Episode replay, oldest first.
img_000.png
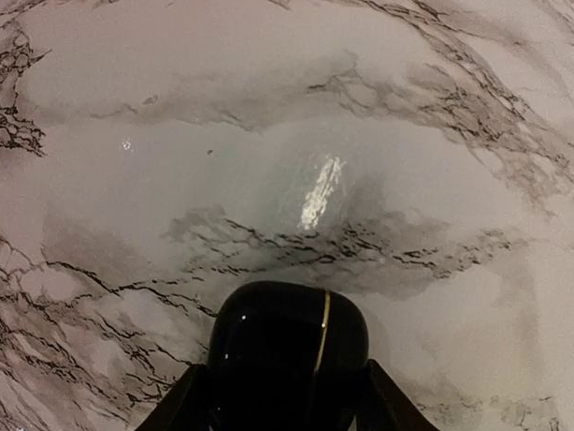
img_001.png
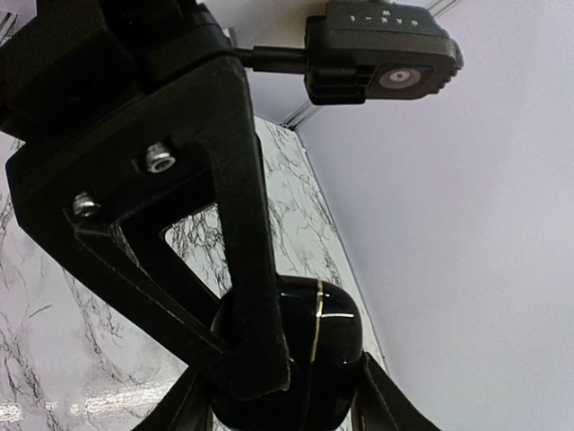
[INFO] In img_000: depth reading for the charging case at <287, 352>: 0.080m
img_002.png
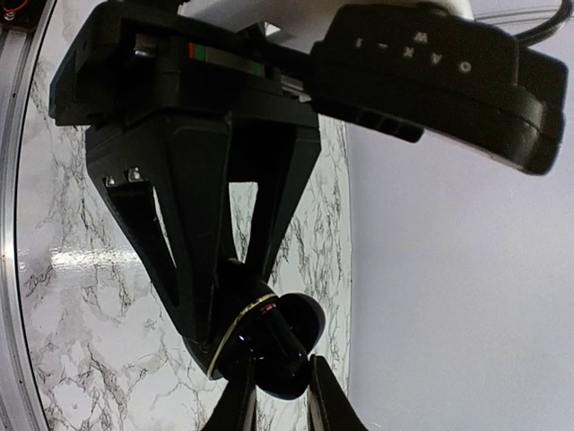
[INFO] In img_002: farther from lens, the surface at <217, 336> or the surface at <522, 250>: the surface at <522, 250>
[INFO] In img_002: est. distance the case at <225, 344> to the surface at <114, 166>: 0.070m
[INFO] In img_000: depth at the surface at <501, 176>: 0.103m
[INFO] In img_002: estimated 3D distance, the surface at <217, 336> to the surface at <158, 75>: 0.084m
